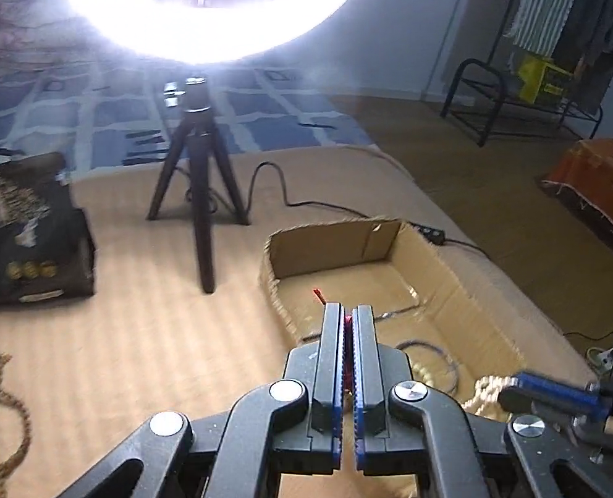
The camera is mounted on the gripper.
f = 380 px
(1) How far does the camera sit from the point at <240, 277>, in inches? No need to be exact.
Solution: Maybe 16 in.
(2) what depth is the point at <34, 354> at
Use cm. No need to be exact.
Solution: It's roughly 27 cm from the lens.
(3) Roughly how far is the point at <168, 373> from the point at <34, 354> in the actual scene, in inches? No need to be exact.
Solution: approx 5 in
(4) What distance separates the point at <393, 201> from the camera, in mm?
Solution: 562 mm or so.
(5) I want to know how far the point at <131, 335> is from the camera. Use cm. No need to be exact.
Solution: Maybe 32 cm.
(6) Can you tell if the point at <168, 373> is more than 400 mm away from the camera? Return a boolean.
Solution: false
